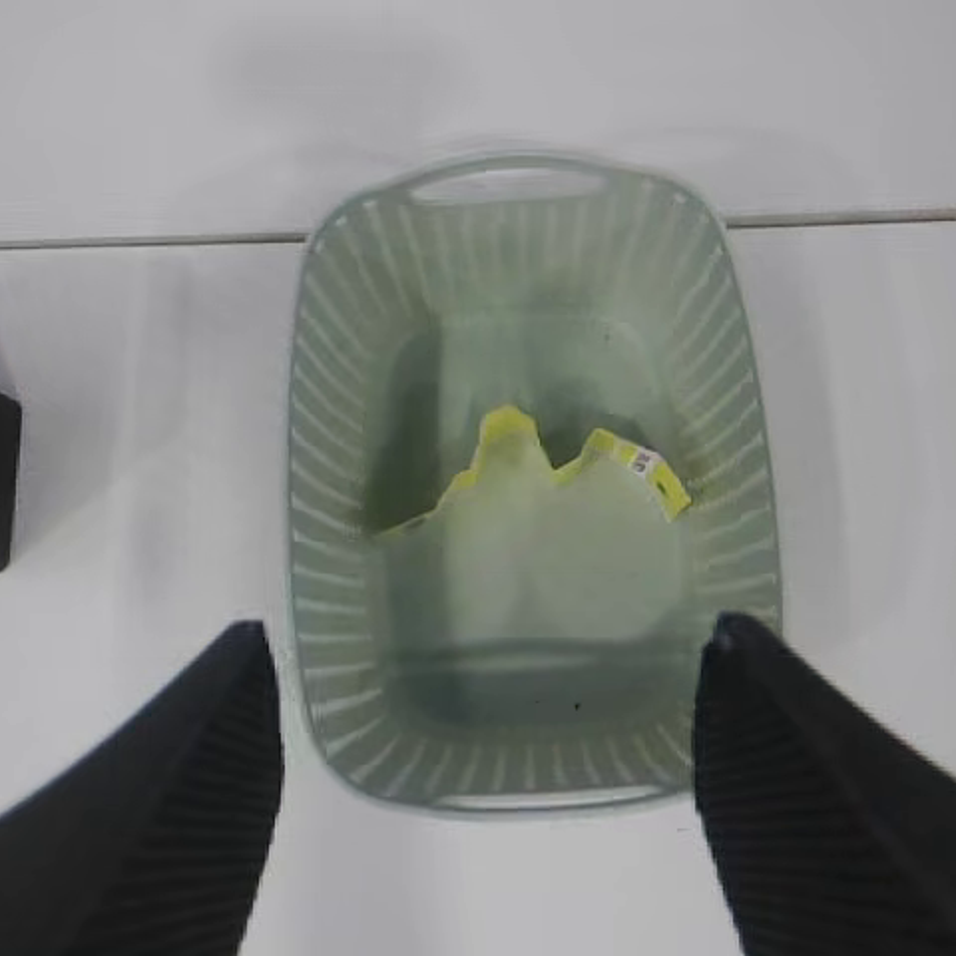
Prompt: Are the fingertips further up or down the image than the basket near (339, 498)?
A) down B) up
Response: A) down

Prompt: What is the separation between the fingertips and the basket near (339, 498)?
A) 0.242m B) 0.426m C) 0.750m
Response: A) 0.242m

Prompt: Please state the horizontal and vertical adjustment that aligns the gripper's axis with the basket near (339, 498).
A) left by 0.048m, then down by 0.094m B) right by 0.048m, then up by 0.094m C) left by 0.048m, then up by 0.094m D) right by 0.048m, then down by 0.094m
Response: A) left by 0.048m, then down by 0.094m

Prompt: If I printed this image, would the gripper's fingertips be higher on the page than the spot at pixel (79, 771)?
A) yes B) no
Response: A) yes

